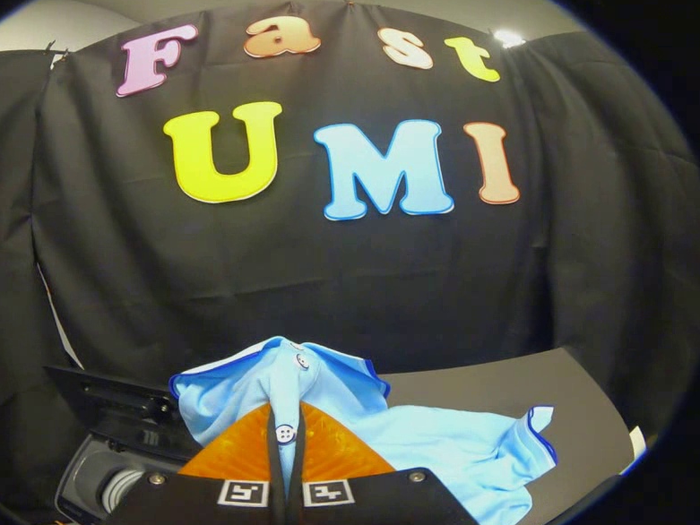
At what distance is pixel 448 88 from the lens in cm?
71.1

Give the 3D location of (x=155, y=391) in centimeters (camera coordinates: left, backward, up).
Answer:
(22.5, -26.0, -17.6)

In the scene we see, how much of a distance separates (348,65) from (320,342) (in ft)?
3.09

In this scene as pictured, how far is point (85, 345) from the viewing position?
0.58 m

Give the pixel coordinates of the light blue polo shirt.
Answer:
(428, 449)

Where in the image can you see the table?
[518,386]

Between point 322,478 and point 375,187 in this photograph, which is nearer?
point 322,478

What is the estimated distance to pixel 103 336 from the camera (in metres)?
0.61

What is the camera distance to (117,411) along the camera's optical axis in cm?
26.5

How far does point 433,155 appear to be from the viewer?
74.3 cm

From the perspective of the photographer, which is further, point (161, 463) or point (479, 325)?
point (479, 325)

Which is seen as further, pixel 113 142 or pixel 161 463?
pixel 113 142

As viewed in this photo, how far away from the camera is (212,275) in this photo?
71.7cm

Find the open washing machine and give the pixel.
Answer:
(115, 476)

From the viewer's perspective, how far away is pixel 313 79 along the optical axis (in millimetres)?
672

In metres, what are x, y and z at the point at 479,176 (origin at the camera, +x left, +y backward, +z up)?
(-0.391, -0.771, 0.287)

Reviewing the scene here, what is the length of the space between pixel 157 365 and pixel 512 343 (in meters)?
1.20

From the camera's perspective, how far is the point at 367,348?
0.84 m

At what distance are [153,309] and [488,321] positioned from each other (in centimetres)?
103.5

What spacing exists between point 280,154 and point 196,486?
2.578 ft
